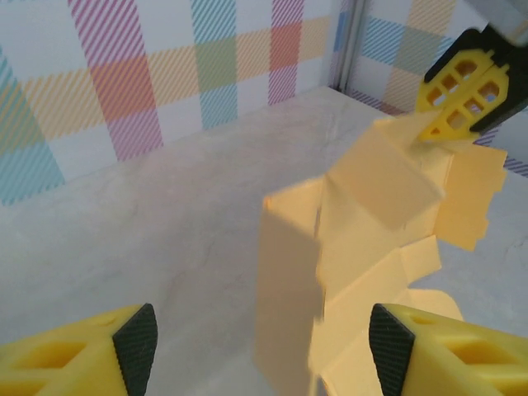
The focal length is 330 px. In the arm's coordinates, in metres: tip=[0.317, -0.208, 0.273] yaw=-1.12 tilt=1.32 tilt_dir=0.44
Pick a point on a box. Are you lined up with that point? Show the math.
Box: pixel (363, 239)
Spot straight below the gripper: below the picture
Gap right in the picture: about 0.078 m
Gap up in the picture: about 0.112 m
Picture right, in the arm's axes = (cos(yaw), sin(yaw)) = (cos(-1.12), sin(-1.12)) = (0.436, -0.900)
Picture up, in the arm's axes = (-sin(yaw), cos(yaw)) = (0.900, 0.436)
Move = gap right * picture right + gap up * picture up = 0.078 * (0.436, -0.900) + 0.112 * (0.900, 0.436) = (0.135, -0.021) m
Target = tip + move = (0.317, -0.208) + (0.135, -0.021) = (0.452, -0.229) m
Distance to move = sqrt(0.135^2 + (-0.021)^2) = 0.137 m
Lined up (within 0.02 m)? 0.137 >= 0.02, so no
